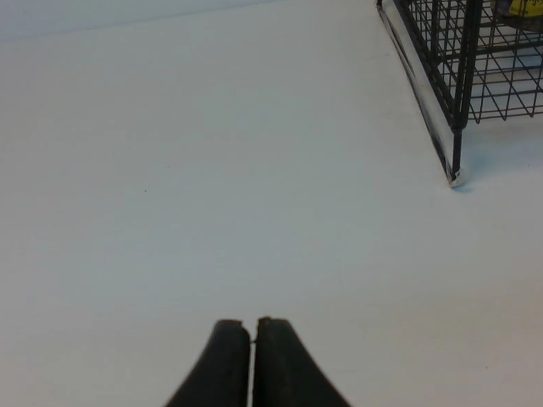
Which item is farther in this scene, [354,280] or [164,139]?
[164,139]

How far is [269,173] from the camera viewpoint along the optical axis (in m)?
0.383

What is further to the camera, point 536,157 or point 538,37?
point 538,37

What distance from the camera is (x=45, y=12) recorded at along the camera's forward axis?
1.827ft

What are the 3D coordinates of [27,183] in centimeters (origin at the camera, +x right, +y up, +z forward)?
(-16.0, 1.3, 40.1)

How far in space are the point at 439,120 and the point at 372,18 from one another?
0.168 m

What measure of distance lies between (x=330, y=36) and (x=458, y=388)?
321 mm

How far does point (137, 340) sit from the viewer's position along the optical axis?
11.73 inches

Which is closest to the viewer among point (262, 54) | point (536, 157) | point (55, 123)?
point (536, 157)

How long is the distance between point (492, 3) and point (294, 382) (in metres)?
0.370

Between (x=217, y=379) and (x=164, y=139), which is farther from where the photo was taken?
(x=164, y=139)

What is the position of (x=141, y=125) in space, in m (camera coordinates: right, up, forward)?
(-0.092, 0.055, 0.438)

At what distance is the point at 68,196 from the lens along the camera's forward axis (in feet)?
1.266

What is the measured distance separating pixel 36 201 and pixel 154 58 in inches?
7.04

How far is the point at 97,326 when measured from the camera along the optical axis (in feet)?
1.006

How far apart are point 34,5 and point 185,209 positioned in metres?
0.305

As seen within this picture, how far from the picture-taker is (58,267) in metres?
0.340

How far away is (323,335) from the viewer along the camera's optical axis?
0.290 m

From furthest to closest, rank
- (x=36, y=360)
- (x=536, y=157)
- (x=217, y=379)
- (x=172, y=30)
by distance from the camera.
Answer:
(x=172, y=30), (x=536, y=157), (x=36, y=360), (x=217, y=379)

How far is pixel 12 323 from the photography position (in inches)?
12.33

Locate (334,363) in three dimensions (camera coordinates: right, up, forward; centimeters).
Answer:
(2.8, -7.1, 27.9)

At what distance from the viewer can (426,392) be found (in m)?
0.264

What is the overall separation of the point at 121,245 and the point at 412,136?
0.626ft
